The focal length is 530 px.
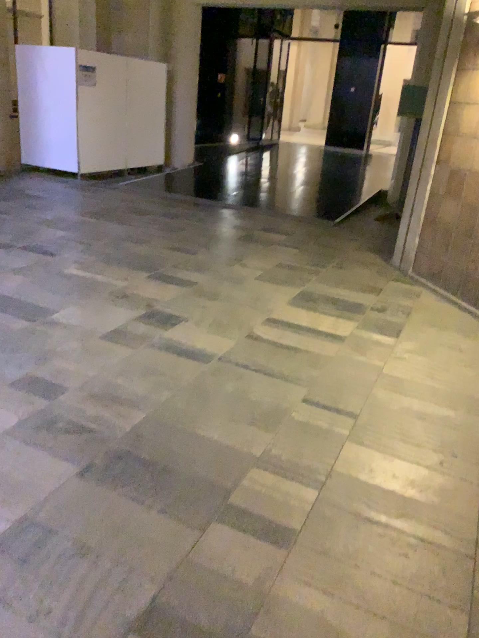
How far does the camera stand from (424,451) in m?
2.50

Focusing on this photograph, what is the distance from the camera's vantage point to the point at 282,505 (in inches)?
81.8

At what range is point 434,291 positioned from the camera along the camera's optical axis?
4699mm

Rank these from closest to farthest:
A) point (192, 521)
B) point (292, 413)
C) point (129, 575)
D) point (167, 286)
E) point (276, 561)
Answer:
point (129, 575)
point (276, 561)
point (192, 521)
point (292, 413)
point (167, 286)

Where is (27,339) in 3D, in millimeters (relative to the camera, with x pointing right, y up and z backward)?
(-1291, -165, -3244)

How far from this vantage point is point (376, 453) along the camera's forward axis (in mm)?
2451

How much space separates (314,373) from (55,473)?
158 centimetres

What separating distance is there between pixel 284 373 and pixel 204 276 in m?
1.79

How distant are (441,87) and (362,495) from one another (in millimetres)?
3721

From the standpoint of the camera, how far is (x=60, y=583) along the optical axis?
66.0 inches

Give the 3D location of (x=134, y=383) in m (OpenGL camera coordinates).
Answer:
(-0.56, -0.39, -2.86)

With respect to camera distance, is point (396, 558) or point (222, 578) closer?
point (222, 578)

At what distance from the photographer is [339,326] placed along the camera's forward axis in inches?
152

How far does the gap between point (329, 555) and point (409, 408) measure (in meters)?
1.21

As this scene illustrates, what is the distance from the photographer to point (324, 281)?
4.77m

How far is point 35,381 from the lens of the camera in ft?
9.18

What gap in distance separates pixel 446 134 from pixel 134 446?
3.76 meters

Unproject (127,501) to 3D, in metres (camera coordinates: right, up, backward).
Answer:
(-0.43, -0.72, -2.03)

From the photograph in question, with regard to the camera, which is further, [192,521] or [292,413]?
[292,413]

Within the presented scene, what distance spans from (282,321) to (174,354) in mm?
966

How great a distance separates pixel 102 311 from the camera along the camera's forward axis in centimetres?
372

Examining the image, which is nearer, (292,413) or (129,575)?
(129,575)

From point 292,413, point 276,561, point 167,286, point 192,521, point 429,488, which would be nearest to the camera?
point 276,561
